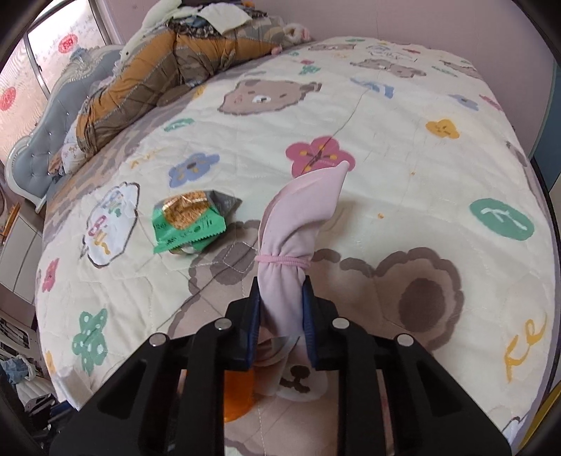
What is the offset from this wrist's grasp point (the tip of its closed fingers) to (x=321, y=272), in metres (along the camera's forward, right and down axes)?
(0.028, 0.028, -0.004)

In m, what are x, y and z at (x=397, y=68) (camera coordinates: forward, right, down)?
(0.433, 0.340, -0.468)

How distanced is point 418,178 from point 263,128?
23.2 cm

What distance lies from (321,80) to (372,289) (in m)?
0.446

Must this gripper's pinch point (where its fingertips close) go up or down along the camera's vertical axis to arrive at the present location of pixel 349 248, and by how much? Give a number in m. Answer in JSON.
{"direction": "up", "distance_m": 0.020}

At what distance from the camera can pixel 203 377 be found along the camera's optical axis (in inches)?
1.97

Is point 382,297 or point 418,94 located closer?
point 382,297

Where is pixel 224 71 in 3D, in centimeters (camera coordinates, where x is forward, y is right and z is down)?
(85.3, -29.0, -79.6)

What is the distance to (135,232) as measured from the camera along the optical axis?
9.31 inches

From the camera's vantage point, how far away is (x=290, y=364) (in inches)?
4.96

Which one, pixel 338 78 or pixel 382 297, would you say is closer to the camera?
pixel 382 297

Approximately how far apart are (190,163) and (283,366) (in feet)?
0.948

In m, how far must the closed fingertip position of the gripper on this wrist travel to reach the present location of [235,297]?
0.056

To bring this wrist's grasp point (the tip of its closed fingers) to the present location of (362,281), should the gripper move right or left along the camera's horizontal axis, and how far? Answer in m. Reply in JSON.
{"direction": "right", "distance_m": 0.057}

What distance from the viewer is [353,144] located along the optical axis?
0.806 feet

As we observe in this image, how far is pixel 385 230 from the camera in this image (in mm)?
162

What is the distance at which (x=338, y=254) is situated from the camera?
16.1cm

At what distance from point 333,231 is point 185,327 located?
150mm

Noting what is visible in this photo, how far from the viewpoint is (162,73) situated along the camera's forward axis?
2.200 feet

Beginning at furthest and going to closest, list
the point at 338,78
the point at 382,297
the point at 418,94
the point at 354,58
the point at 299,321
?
the point at 354,58 → the point at 338,78 → the point at 418,94 → the point at 382,297 → the point at 299,321

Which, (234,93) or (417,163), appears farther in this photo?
(234,93)

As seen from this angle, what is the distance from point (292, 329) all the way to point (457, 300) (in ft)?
0.406

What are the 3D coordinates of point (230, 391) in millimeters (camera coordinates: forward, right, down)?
(85, -27, 84)

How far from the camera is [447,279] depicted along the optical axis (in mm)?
123

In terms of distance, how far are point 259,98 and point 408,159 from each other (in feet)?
1.105

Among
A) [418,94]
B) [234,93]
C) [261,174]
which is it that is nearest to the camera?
[261,174]

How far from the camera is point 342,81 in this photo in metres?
0.364
